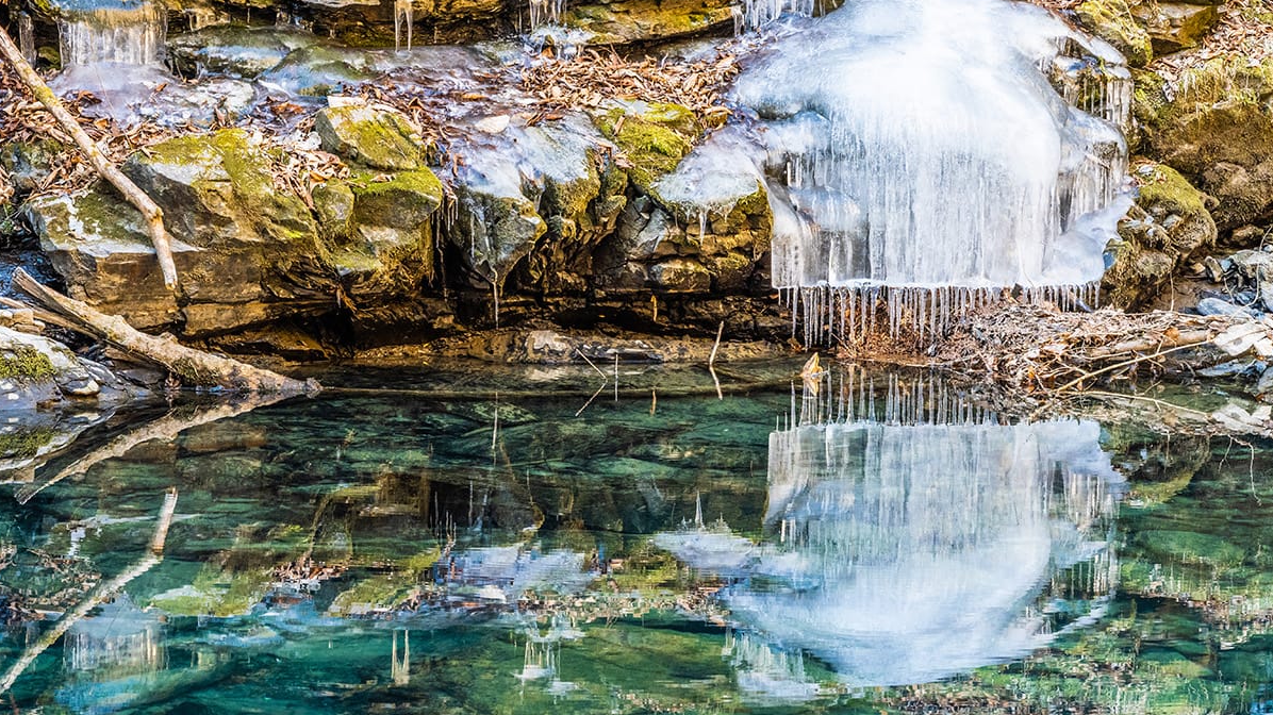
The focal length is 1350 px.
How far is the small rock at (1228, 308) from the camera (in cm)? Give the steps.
Endpoints: (1195, 308), (1253, 314)
True size: about 40.1 cm
Size in the image = sqrt((1253 - 1195)^2 + (314 - 308)^2) = 58 px
Depth = focal length * true size / size in the image = 1350 * 40.1 / 58 = 933.4 cm
